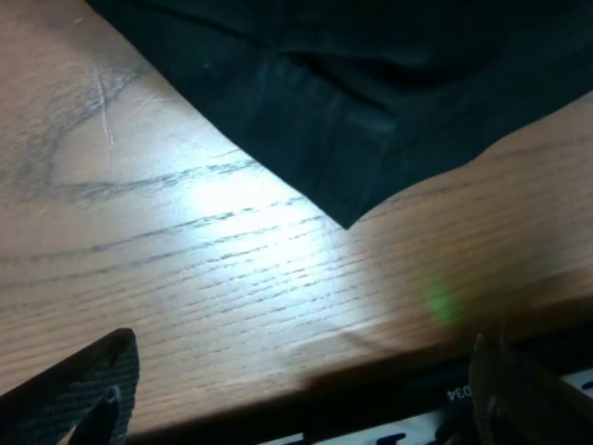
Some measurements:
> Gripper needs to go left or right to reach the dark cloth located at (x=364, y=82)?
Right.
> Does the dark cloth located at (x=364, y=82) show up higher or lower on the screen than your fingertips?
Higher.
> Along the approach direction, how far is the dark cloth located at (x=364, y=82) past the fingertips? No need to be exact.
3 inches.
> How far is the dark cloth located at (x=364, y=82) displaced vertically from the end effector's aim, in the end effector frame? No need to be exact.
2 inches up.
